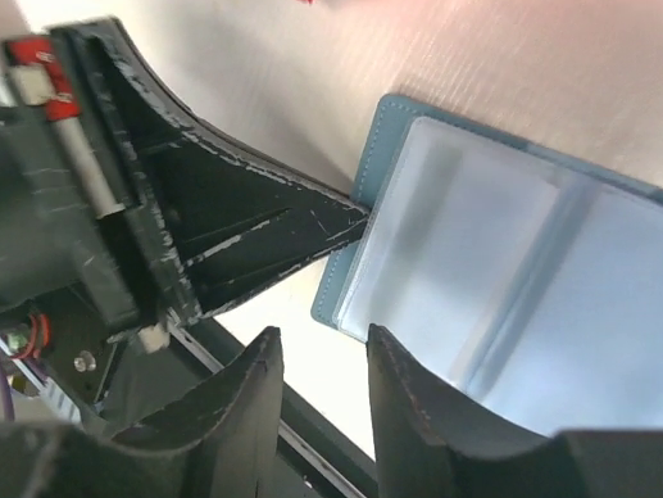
Is the point at (268, 429) or is the point at (489, 230) the farther one from the camera?
=> point at (489, 230)
Let me know the depth of the point at (286, 443). I need it in centimetres. Digits only.
=> 26.2
Kindly provide the distance between the point at (235, 419) and the point at (504, 276). I need it in centimetres. Digits only.
=> 12.9
Which of these is closer to the viewer: the point at (504, 276) or the point at (235, 419)?
=> point at (235, 419)
Please give distance of the point at (286, 443) from the point at (489, 230). I need it in centimetres. Digits only.
=> 15.9
How much farther from the viewer is the point at (123, 114) than the point at (222, 385)? I need it in centimetres. Digits only.
=> 5.8
